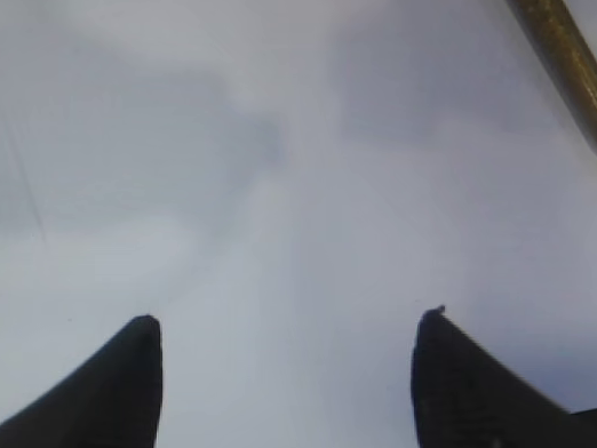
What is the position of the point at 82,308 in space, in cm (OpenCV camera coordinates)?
(-9.0, 3.5, 23.4)

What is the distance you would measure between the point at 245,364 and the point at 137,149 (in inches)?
4.00

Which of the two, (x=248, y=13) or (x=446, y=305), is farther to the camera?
(x=446, y=305)

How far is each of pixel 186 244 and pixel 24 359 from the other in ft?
0.28

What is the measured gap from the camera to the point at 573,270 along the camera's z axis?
0.25 m

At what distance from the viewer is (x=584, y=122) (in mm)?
236

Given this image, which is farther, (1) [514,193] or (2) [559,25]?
(1) [514,193]

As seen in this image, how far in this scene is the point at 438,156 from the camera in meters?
0.23

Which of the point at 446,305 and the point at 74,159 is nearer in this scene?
the point at 74,159

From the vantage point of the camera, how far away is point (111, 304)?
235mm

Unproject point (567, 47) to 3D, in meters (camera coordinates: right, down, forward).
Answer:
(0.103, -0.068, 0.220)

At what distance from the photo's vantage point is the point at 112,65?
0.22m

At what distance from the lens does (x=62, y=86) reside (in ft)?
0.71

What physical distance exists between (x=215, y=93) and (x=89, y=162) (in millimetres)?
58

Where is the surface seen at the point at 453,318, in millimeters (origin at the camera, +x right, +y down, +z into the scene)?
(67, 41, 248)

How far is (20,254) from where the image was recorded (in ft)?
0.75

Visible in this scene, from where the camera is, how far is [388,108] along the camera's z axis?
23.0 cm

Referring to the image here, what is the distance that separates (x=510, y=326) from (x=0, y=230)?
21.8 centimetres

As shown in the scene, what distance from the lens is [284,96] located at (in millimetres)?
225

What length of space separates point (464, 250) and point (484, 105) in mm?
61
